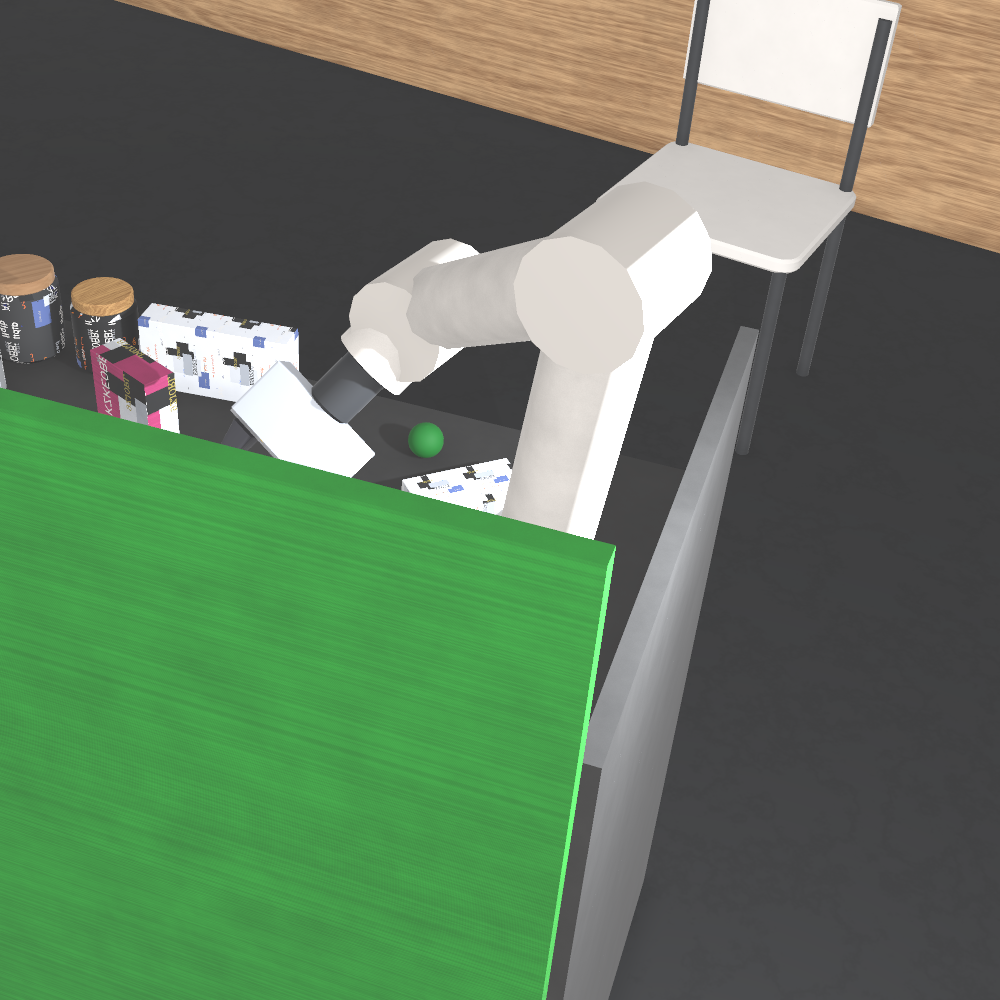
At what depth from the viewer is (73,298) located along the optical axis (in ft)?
5.326

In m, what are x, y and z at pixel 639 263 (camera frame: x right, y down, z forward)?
(0.085, -0.143, 0.843)

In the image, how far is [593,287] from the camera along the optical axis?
0.851m

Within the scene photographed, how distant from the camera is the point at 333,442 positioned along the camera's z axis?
121.0 cm

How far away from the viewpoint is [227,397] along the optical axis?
164.7cm

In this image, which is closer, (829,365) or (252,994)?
(252,994)

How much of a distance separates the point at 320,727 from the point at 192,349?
774 millimetres

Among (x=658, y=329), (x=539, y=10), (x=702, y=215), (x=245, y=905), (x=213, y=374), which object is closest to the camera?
(x=658, y=329)

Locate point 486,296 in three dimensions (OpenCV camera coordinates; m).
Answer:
(-0.010, -0.147, 1.003)

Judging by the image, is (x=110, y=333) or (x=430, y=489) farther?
(x=110, y=333)

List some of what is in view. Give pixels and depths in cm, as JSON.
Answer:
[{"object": "box", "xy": [214, 349], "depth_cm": 161.0}, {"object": "ball", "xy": [425, 440], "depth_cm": 155.8}]

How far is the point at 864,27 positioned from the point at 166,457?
7.558 feet

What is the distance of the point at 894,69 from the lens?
12.107 ft

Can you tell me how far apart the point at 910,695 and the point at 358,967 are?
1532 mm

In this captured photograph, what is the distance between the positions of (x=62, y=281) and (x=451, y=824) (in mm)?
2672

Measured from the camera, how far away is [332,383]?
3.955ft

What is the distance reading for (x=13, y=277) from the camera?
1630 millimetres

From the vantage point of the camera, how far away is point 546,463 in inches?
37.99
